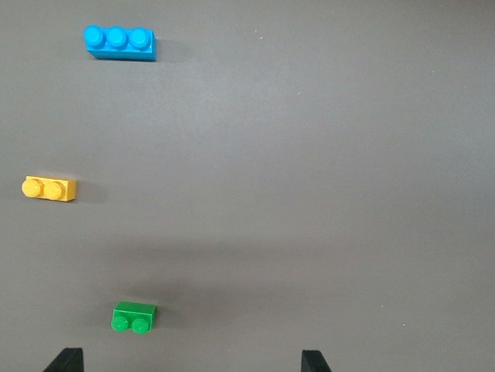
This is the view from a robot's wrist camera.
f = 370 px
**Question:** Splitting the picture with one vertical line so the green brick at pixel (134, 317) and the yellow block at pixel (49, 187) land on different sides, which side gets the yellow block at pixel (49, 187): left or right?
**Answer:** Left

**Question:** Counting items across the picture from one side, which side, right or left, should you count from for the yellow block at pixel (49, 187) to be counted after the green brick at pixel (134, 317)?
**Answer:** Right

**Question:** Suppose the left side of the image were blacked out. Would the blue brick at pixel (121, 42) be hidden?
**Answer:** Yes

